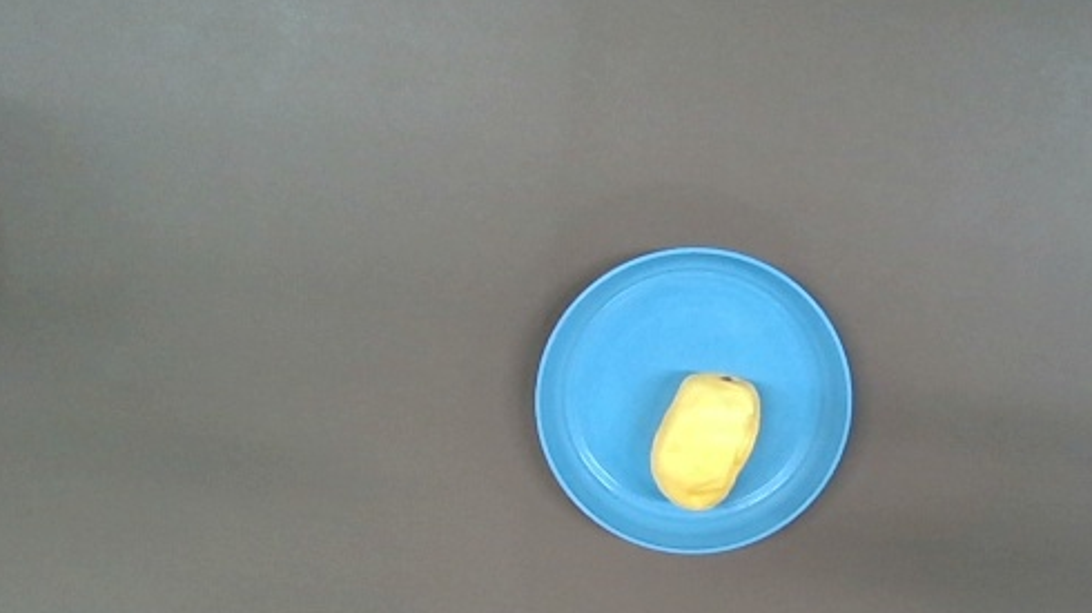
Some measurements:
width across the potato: 57 mm
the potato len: 87 mm
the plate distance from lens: 548 mm
